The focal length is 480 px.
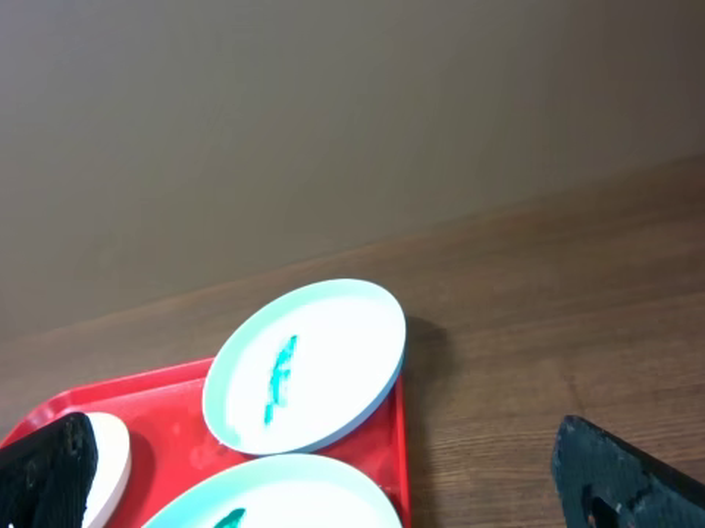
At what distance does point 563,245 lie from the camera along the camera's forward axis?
478 mm

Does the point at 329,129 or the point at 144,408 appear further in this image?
the point at 329,129

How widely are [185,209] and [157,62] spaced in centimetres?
18.2

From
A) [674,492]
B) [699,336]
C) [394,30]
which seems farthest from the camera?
[394,30]

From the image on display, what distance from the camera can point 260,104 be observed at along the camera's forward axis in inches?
21.68

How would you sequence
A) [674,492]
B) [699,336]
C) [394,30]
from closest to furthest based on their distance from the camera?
[674,492] < [699,336] < [394,30]

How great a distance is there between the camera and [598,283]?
1.348ft

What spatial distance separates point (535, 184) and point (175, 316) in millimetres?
475

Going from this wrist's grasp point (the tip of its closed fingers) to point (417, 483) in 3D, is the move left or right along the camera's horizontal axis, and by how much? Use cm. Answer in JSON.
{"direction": "right", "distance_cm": 4.5}

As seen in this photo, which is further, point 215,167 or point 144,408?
point 215,167

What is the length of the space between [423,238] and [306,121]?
7.78 inches

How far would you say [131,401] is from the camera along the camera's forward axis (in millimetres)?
451

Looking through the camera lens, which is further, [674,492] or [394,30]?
[394,30]

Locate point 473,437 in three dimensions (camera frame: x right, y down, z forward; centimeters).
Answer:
(7.7, 11.1, 30.9)

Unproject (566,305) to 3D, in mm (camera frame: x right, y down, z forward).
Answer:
(173, 34, 397)

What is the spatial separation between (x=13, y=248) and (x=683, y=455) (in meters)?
0.792

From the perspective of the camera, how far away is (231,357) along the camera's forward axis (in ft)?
1.424

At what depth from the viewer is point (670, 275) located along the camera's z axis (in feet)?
1.296

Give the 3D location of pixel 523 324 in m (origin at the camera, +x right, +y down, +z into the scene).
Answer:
(0.137, 0.049, 0.390)

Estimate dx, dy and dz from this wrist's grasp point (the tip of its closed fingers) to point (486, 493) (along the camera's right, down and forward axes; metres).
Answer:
(0.082, 0.096, 0.179)

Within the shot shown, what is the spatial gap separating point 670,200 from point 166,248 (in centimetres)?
59.8

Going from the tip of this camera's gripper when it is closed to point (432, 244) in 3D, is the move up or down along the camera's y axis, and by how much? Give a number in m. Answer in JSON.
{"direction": "up", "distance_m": 0.058}

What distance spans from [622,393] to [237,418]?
275mm

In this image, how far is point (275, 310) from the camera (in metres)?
0.468

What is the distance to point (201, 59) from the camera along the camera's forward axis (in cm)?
52.9

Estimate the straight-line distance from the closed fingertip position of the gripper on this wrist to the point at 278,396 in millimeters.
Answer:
309

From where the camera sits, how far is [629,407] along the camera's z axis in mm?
297
